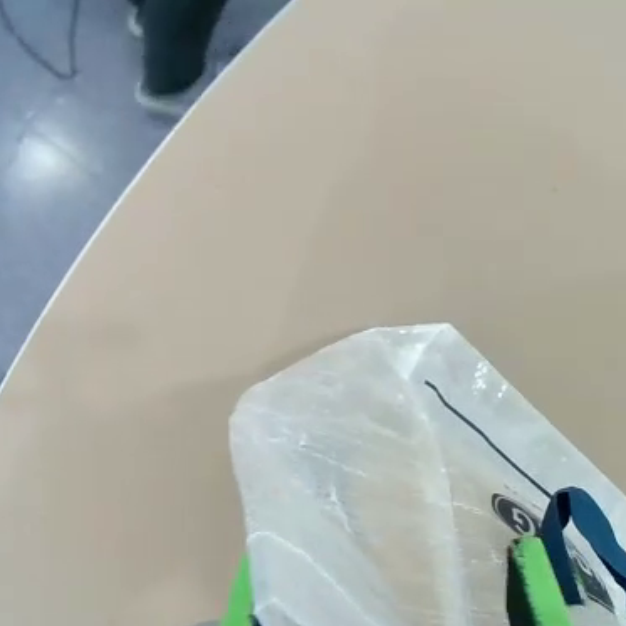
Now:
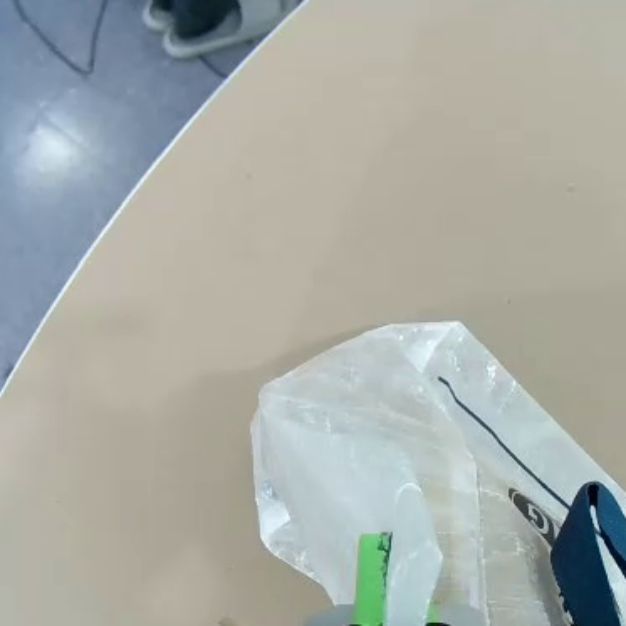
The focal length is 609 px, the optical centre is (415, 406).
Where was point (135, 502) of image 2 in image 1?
[126, 511]
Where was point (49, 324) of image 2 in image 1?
[38, 334]
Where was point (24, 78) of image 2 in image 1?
[12, 87]
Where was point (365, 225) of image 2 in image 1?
[351, 229]
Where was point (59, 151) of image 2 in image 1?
[47, 161]
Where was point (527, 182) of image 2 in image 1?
[513, 182]
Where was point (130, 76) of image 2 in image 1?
[117, 84]
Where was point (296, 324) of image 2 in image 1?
[284, 330]
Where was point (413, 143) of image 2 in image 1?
[398, 146]
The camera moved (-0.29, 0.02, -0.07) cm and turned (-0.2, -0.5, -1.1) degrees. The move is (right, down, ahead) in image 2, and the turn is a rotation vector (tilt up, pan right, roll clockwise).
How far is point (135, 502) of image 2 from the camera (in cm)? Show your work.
Same point in image 1: (126, 511)
Lens distortion: too large to triangulate
Depth ≈ 32.3 cm
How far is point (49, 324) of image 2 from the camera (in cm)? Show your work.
Same point in image 1: (38, 334)
Lens distortion: too large to triangulate
Depth ≈ 29.1 cm
